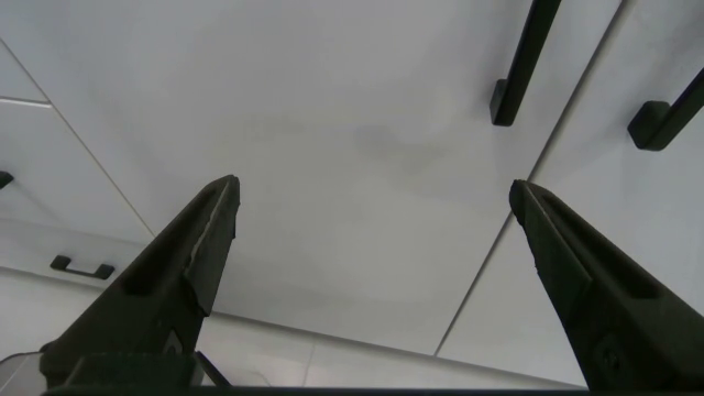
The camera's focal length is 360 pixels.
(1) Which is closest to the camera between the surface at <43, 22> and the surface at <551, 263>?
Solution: the surface at <551, 263>
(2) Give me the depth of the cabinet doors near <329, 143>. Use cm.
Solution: approx. 27.2 cm
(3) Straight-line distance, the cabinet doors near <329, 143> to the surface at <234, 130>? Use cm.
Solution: approx. 8.0 cm
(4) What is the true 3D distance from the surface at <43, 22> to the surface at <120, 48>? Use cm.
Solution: approx. 5.2 cm
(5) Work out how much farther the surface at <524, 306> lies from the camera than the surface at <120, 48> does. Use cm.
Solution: approx. 12.2 cm
